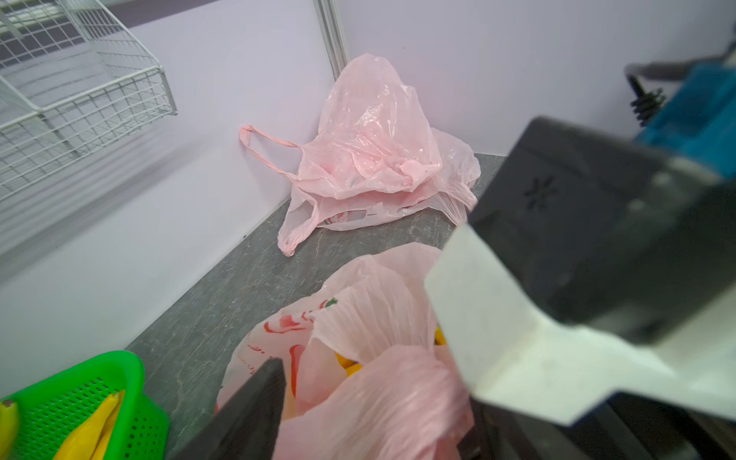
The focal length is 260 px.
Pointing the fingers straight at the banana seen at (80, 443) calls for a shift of 29.4 cm left and 21.3 cm down.
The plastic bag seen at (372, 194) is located 38.5 cm from the end effector's fingertips.
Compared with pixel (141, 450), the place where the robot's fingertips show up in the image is higher.
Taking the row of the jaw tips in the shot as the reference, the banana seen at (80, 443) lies below it.
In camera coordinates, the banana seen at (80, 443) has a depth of 26.1 cm.
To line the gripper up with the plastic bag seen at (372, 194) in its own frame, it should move 0.2 cm right and 7.3 cm down.
